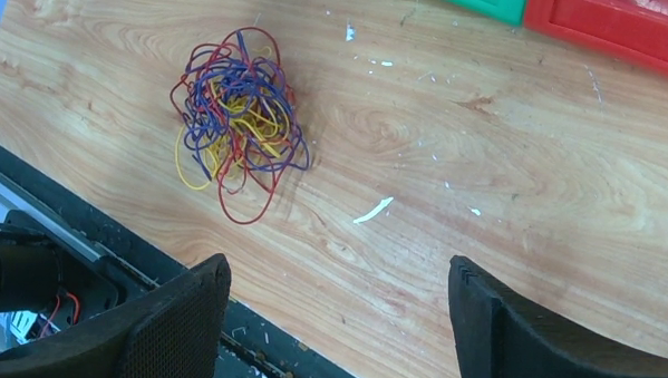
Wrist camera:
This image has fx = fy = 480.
[INFO] the spot at <552, 25> depth (from camera) (inches): 10.3
[INFO] the spot at <567, 172> camera depth (inches): 11.1
[INFO] the spot at <302, 190> distance from lens (inches): 14.5
[INFO] measured depth of the spot at <534, 282> (inches): 11.1
[INFO] the spot at <288, 9> depth (inches): 15.7
